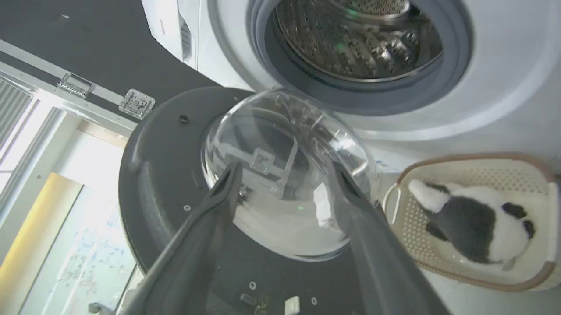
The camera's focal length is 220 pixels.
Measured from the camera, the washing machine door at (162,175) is 25 centimetres away.
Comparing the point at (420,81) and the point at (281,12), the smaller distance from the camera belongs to the point at (420,81).
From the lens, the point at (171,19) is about 42 centimetres away.
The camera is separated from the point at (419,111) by 41 centimetres.
